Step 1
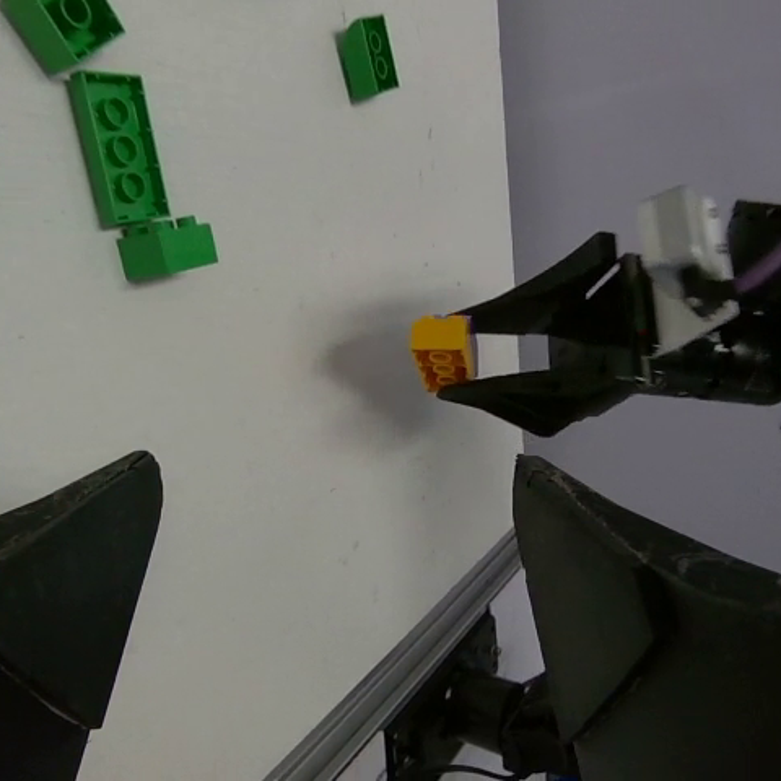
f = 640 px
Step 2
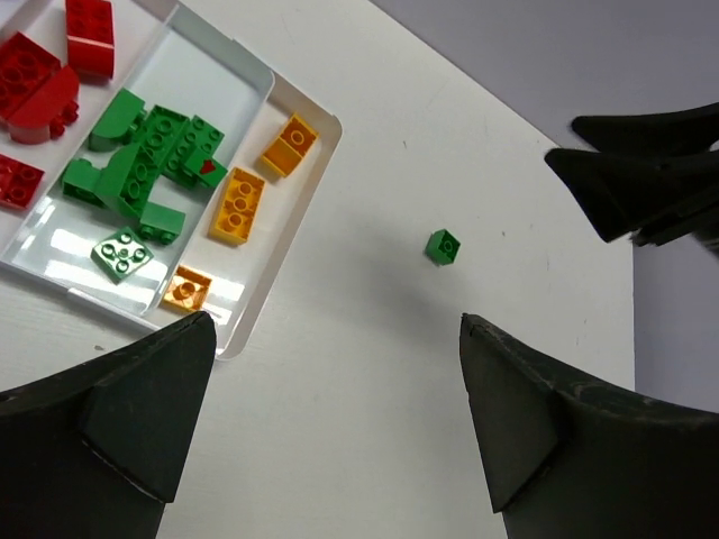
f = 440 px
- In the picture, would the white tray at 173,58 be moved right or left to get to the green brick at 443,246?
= right
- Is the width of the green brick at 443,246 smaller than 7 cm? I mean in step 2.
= yes
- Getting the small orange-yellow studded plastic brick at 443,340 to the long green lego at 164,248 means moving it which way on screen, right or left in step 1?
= left
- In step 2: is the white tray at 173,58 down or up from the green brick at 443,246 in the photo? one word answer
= up
